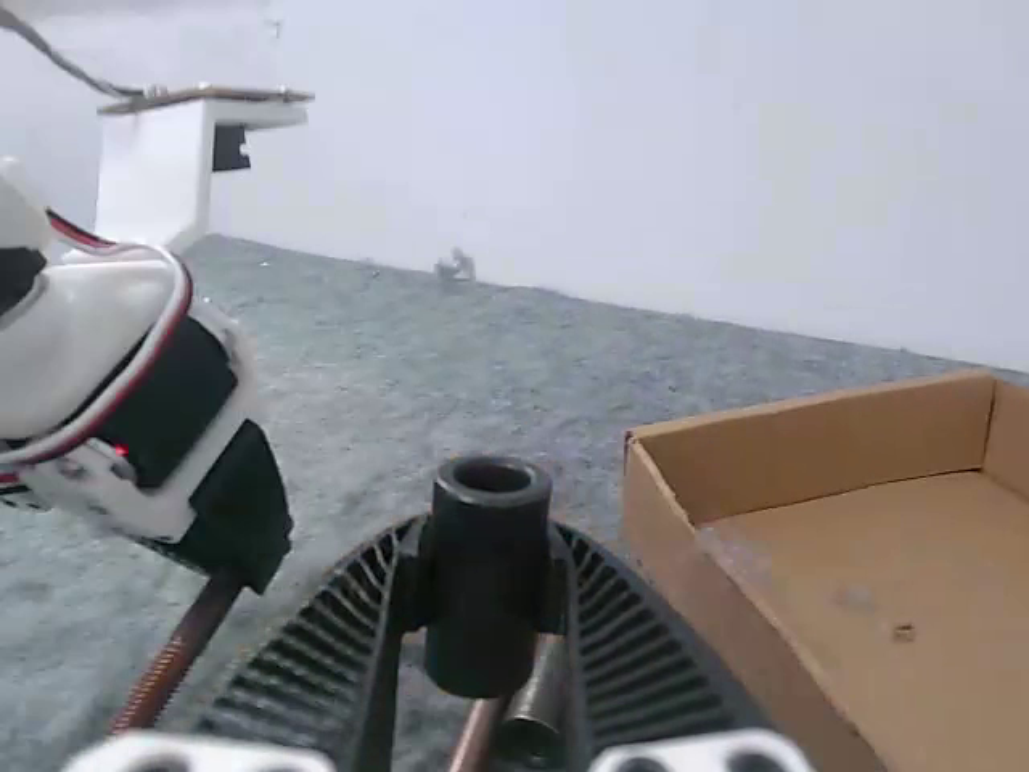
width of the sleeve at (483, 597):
0.019 meters
